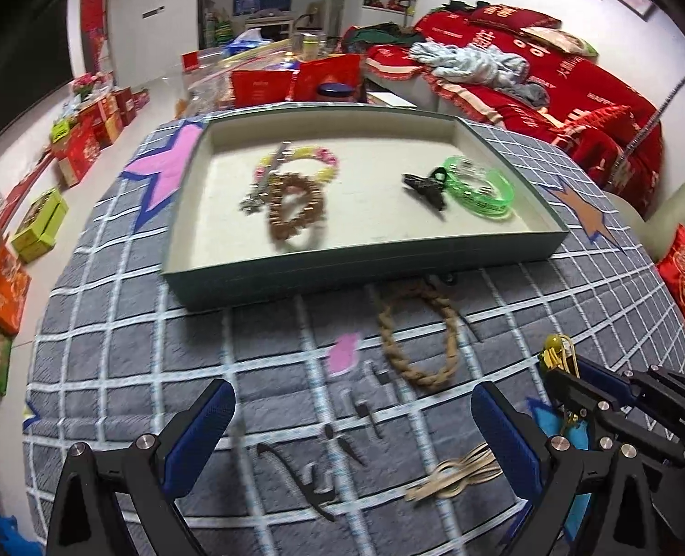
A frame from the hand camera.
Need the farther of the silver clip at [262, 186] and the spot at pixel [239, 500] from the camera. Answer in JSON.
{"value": "silver clip at [262, 186]"}
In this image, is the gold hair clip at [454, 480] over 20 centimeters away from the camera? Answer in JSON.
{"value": false}
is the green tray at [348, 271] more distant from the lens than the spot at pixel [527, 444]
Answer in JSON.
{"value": true}
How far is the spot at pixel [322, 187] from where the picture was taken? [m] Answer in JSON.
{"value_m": 0.216}
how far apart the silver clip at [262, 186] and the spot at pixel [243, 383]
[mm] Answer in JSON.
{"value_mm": 139}
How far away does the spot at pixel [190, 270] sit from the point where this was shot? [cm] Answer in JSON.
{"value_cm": 11.9}
